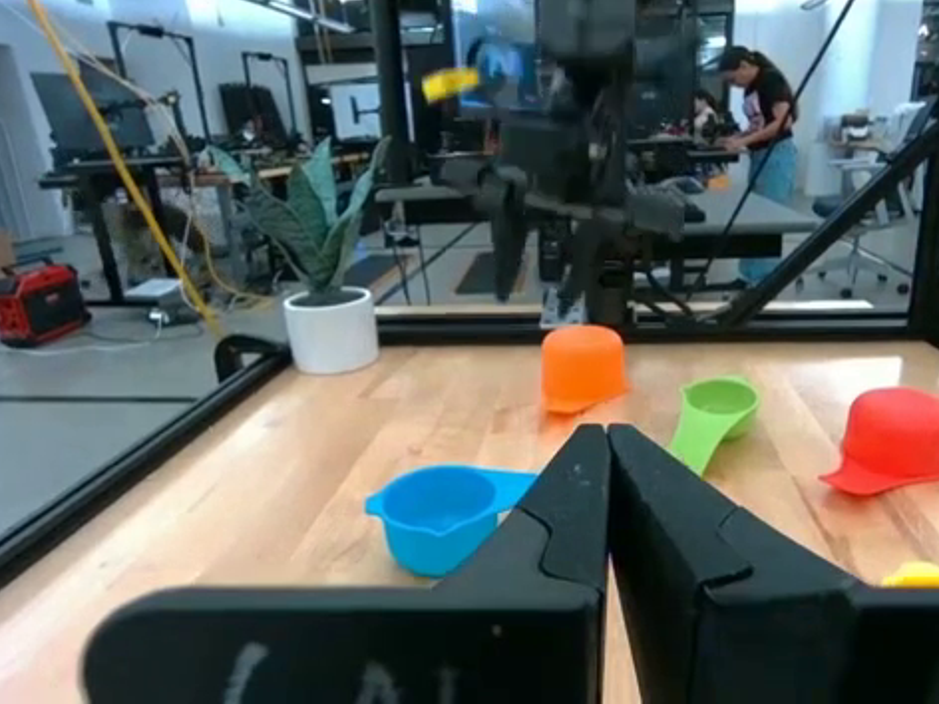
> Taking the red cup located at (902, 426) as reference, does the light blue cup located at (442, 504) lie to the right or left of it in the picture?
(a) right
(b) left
b
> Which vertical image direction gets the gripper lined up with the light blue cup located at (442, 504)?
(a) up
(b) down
b
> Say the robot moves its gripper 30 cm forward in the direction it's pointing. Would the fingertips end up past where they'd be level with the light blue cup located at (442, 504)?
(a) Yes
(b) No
a
